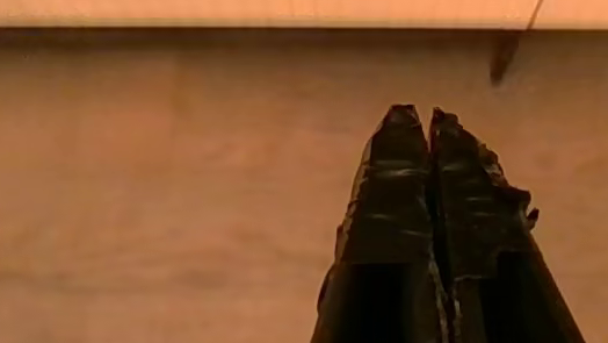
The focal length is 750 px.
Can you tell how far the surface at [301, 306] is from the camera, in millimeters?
roughly 674 millimeters

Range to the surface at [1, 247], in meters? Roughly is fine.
roughly 0.68 meters

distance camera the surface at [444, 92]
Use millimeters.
roughly 777 millimeters

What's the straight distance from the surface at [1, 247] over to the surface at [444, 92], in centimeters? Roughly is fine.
roughly 45 centimeters

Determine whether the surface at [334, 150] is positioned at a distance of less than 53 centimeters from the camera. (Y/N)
N

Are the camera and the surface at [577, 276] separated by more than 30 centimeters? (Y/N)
Y

